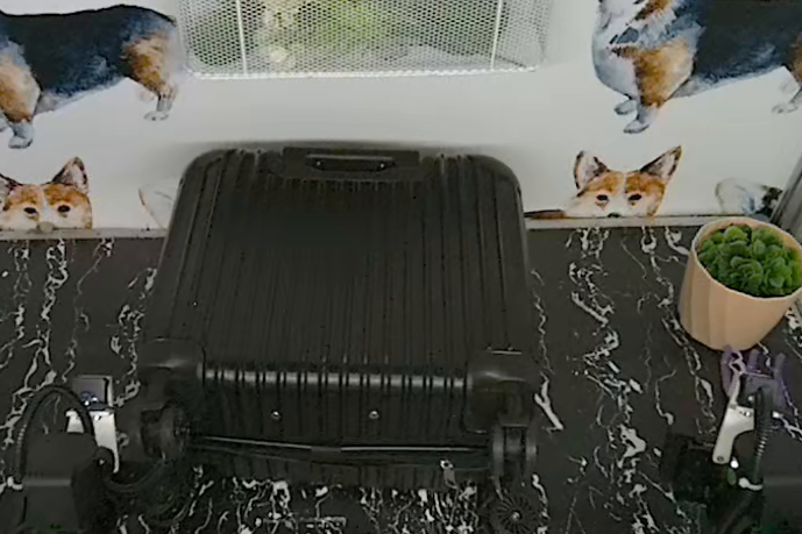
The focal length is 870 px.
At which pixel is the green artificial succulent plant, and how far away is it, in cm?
(752, 260), 104.7 cm
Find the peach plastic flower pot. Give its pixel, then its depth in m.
(722, 318), 1.039 m
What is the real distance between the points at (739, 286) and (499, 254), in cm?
32.6
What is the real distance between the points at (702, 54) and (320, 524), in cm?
74.8
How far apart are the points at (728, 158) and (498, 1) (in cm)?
53.1
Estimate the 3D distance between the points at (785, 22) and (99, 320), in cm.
93.3
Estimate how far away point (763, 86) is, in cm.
112.0
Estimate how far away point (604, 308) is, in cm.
114.6
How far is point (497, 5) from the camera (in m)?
0.871
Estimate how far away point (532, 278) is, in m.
1.184
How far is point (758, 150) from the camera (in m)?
1.203
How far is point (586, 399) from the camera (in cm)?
105.4
